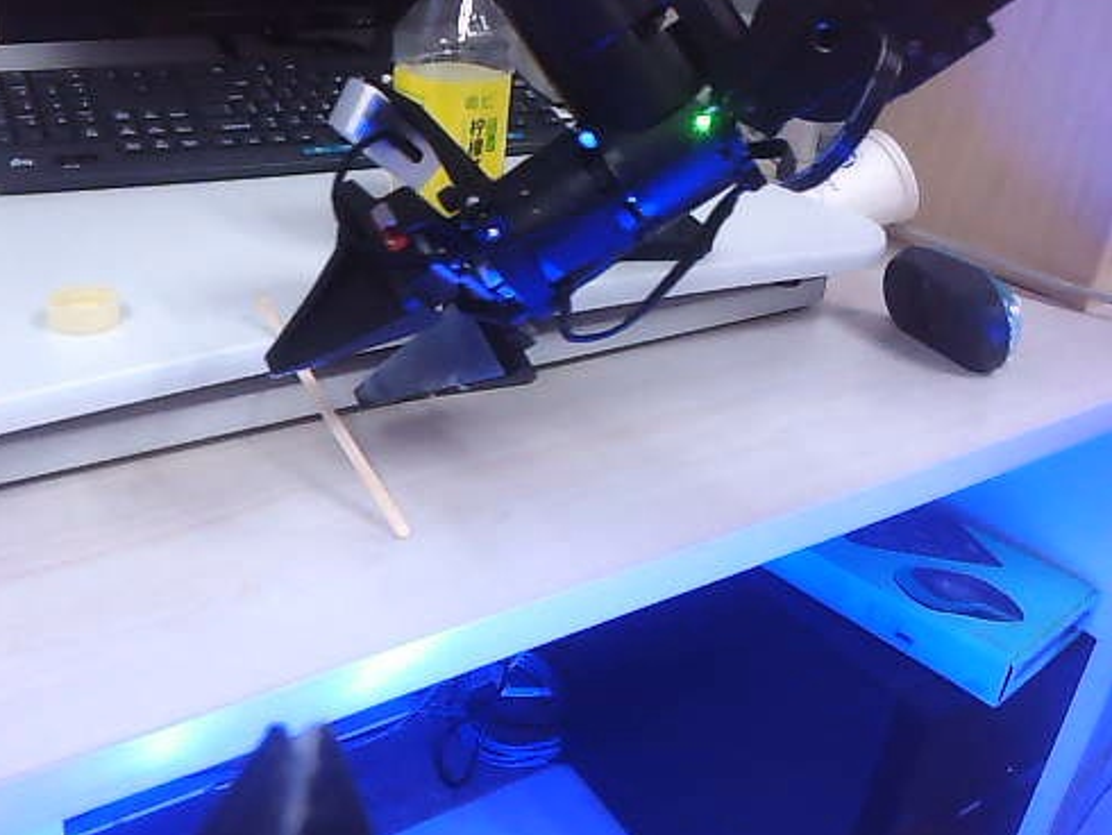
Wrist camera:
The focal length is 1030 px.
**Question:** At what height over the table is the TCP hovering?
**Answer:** 14 centimetres

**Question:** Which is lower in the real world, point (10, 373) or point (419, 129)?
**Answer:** point (10, 373)

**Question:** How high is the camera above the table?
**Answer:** 22 centimetres

